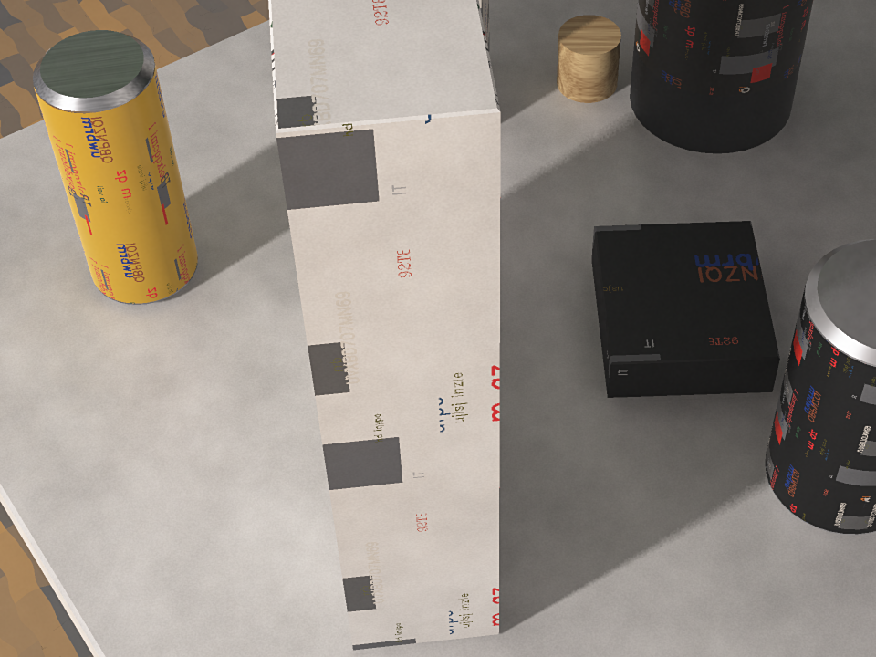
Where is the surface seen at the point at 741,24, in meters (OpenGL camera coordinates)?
(0.147, 0.148, -0.742)

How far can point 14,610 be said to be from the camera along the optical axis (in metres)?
1.492

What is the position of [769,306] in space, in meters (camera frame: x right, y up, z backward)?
(0.160, 0.011, -0.740)

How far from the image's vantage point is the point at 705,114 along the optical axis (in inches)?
31.04

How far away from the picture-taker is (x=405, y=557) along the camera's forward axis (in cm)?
57.6

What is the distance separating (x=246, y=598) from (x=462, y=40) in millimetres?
304

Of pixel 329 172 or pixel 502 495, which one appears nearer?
pixel 329 172

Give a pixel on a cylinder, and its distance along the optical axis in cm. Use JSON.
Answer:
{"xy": [588, 58], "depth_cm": 81.3}

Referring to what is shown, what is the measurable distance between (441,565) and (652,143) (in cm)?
31.9

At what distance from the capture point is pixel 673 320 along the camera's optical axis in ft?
2.301

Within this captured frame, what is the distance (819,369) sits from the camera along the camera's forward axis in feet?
1.928

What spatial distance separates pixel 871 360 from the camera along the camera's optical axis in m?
0.566

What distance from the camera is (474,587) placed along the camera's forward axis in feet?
1.963

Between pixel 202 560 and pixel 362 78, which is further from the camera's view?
pixel 202 560

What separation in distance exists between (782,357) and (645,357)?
0.075m

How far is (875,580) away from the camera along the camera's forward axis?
25.25 inches

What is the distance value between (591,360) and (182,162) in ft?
0.826

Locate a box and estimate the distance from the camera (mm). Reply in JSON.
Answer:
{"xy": [399, 298], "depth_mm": 463}

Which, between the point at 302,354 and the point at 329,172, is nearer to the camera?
the point at 329,172
